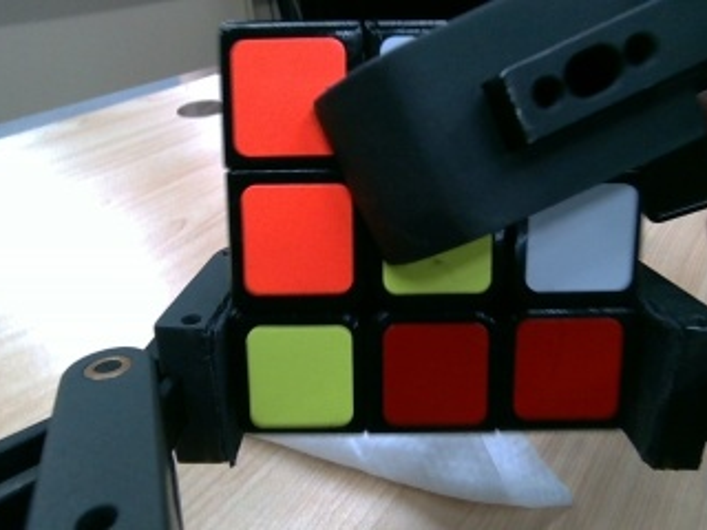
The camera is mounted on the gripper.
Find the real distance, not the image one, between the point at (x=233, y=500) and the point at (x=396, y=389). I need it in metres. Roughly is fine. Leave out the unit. 0.11
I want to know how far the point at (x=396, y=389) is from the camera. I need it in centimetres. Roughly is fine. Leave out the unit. 8
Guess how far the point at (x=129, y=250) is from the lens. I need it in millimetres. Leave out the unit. 285
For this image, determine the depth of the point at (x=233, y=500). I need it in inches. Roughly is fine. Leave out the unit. 7
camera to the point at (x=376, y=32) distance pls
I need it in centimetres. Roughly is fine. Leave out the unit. 7
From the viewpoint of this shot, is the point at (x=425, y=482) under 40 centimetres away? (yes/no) Yes.
